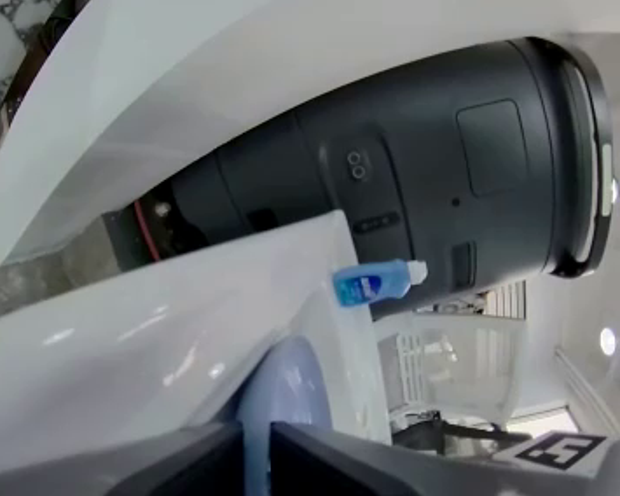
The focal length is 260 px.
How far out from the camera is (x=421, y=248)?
53.4 centimetres

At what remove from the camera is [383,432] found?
16.69 inches

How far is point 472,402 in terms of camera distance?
2.454ft

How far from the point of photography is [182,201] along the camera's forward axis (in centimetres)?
52.9

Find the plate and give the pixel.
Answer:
(287, 397)

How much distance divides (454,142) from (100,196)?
0.643m

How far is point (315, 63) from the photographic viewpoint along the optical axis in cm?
32.3

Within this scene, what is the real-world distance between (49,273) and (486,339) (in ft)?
4.045

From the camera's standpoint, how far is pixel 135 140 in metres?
0.300

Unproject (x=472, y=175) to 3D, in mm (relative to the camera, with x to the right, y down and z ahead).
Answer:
(296, -137, 466)

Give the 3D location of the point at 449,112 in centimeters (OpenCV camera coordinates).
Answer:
(24.5, -23.6, 43.6)

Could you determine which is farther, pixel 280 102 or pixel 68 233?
pixel 68 233

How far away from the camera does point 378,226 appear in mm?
524

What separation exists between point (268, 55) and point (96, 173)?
29.5 cm

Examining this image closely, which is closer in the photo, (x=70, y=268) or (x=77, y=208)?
(x=77, y=208)

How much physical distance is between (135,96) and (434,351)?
920mm

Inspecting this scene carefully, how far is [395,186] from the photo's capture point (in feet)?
1.610
